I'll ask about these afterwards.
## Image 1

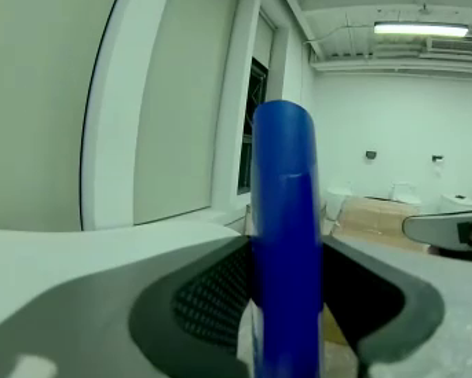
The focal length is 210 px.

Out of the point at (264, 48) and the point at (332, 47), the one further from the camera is the point at (332, 47).
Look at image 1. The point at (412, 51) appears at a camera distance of 1.8 m.
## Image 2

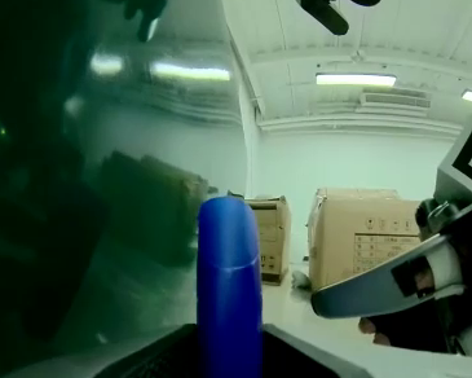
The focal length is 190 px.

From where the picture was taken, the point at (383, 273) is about 0.1 m away.
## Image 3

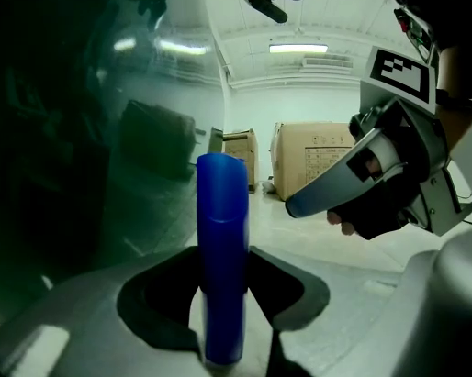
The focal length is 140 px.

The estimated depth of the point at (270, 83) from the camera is 2.9 m.
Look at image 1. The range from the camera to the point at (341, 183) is 3.1 m.
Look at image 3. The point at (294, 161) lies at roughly 0.7 m from the camera.
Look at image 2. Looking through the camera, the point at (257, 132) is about 3.5 m away.
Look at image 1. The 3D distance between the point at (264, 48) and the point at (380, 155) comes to 2.4 m.
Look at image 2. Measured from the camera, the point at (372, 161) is 3.2 m away.
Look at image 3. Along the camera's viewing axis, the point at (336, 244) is 0.3 m out.
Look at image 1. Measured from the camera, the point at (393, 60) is 2.0 m away.
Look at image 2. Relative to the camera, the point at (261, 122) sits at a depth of 3.6 m.
